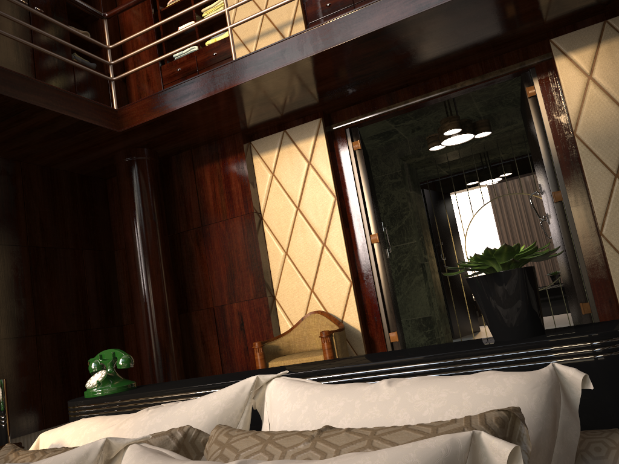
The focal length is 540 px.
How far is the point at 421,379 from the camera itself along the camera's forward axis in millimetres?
925

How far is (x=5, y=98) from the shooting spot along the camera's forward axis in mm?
2863

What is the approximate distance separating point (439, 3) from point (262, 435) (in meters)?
2.49

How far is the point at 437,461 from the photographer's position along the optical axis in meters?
0.54

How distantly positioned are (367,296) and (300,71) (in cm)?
155

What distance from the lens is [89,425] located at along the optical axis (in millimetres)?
1197

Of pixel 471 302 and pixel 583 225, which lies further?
pixel 471 302

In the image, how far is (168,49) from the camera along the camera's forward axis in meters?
4.63

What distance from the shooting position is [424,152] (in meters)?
5.11

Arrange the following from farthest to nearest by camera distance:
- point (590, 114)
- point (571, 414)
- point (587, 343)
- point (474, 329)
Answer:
1. point (474, 329)
2. point (590, 114)
3. point (587, 343)
4. point (571, 414)

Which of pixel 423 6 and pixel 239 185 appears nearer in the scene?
pixel 423 6

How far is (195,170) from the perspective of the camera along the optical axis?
13.4ft

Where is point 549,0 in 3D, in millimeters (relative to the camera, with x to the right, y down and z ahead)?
(1266, -1224, 2831)

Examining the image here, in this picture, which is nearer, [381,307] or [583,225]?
[583,225]

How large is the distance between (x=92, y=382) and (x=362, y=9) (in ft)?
7.47

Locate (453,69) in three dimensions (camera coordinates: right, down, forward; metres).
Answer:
(0.94, -1.06, 3.50)

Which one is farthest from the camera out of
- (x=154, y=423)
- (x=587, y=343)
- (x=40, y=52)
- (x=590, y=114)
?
(x=40, y=52)

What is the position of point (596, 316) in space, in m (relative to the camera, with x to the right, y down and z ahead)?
(1.65, 0.49, 3.08)

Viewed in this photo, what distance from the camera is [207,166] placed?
159 inches

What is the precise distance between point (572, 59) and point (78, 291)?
11.9 feet

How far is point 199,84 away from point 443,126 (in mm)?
1825

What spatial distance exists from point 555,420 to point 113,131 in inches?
131

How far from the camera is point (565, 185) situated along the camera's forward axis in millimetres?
3184
